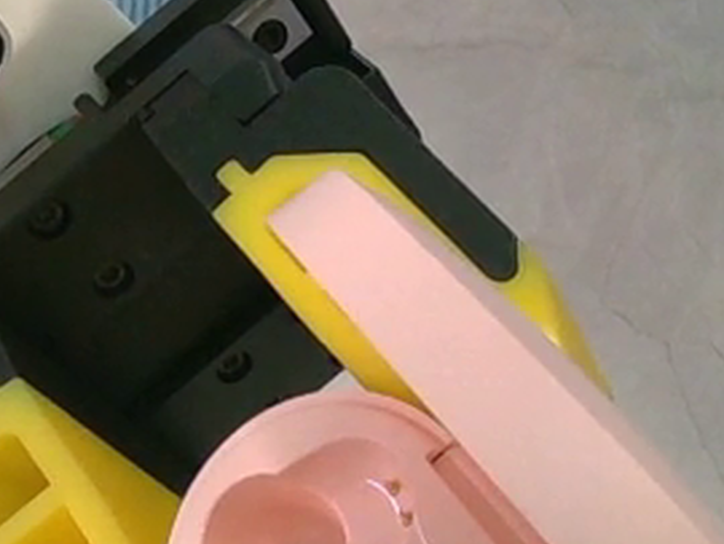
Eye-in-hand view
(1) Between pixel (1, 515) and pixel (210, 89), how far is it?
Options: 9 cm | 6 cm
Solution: 6 cm
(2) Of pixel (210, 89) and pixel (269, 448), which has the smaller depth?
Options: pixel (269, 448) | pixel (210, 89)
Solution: pixel (269, 448)
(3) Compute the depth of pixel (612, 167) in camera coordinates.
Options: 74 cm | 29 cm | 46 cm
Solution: 46 cm
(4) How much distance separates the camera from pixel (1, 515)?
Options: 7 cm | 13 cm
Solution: 13 cm
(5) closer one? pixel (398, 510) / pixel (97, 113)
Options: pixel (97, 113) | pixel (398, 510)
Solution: pixel (398, 510)
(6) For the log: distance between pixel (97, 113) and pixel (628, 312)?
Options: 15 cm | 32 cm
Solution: 32 cm
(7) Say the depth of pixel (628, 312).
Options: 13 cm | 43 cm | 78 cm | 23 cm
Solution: 43 cm
